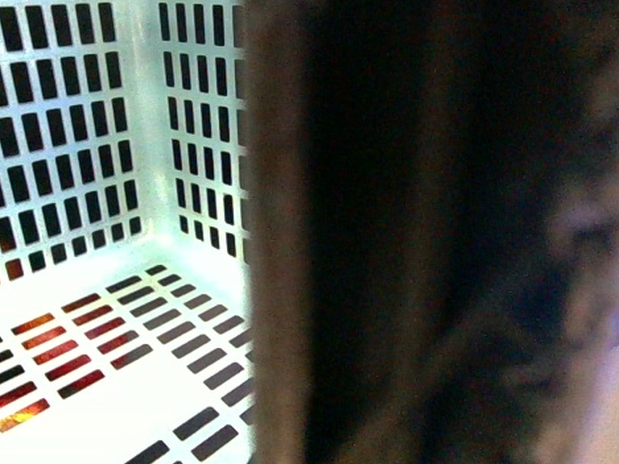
Operator: Report the depth value at the spot at 161,46. In centimetres, please. Just the number.
Robot: 29.3
Operator: In this picture, how far from the camera is the spot at 107,233, in centimetres? Just the number.
Robot: 32.9
Operator: Tell me the distance between the camera and the spot at 9,40. In centimetres, please. Just the number.
Robot: 25.5
Operator: Camera-wise, the spot at 73,266 or the spot at 156,455, which is closer?
Robot: spot at 156,455
